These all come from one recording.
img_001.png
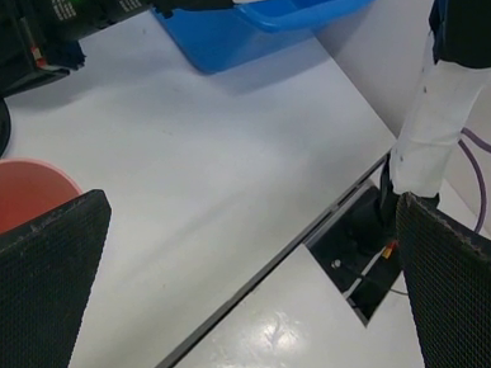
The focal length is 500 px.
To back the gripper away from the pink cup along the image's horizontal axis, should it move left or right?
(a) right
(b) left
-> a
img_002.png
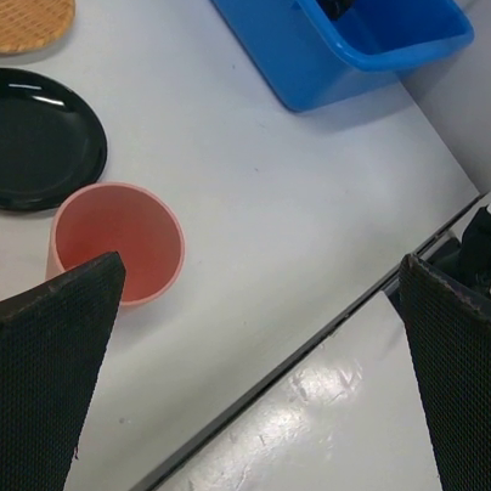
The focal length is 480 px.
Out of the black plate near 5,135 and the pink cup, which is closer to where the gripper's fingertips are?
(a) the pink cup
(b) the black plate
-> a
